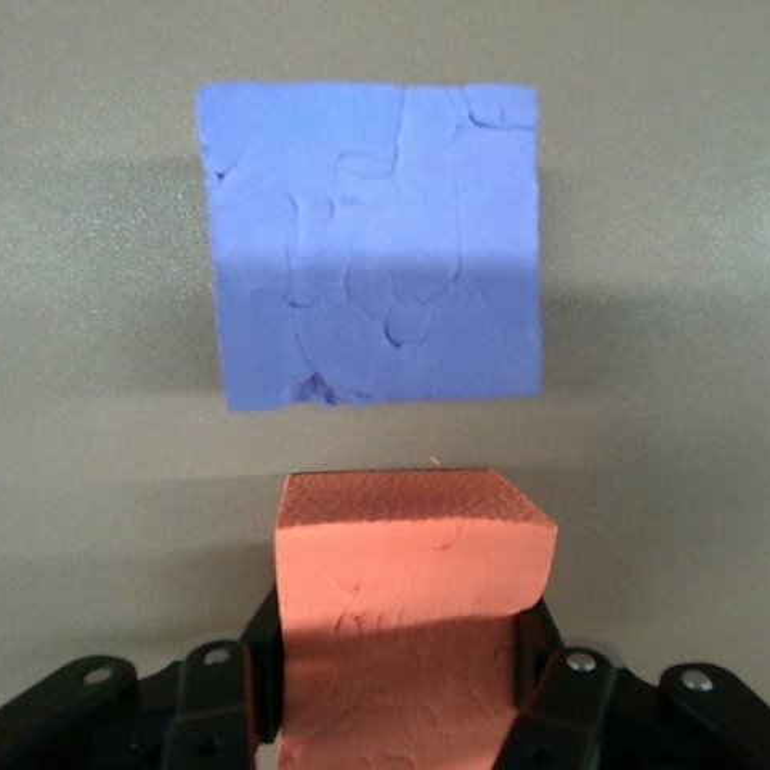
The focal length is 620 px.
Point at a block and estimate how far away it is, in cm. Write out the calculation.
Location: (372, 207)
Endpoints: (211, 246), (537, 239)
Size in pixels = √((537 − 211)² + (246 − 239)²) = 326 px
Real size ≈ 6.0 cm
Distance from the camera = focal length × real size / size in pixels = 620 × 6.0 / 326 = 11.4 cm
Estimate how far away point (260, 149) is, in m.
0.109
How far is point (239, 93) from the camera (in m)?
0.107
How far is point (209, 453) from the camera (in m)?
0.173
